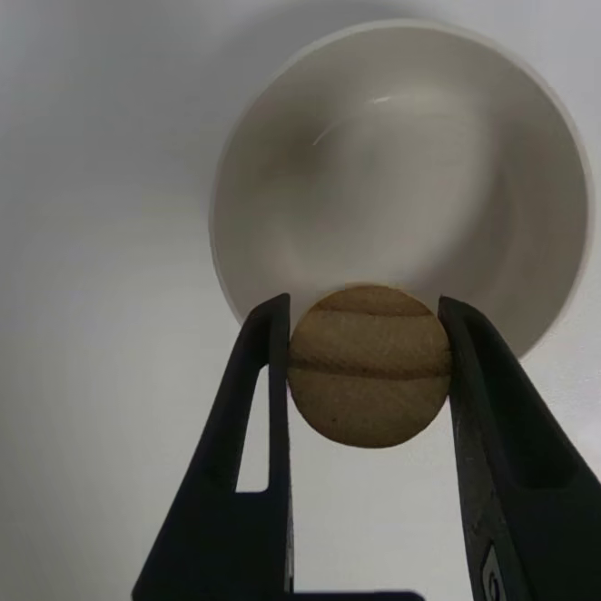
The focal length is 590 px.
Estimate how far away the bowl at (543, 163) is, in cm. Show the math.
Real size ≈ 11.2 cm
Opposite edges: (218, 157), (592, 204)
Size in pixels = √((592 - 218)² + (204 - 157)²) = 377 px
Distance = focal length · real size / size in pixels = 590 · 11.2 / 377 = 17.5 cm
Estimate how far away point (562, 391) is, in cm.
23.3
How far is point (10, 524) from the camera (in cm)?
29.1
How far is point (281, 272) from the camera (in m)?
0.233
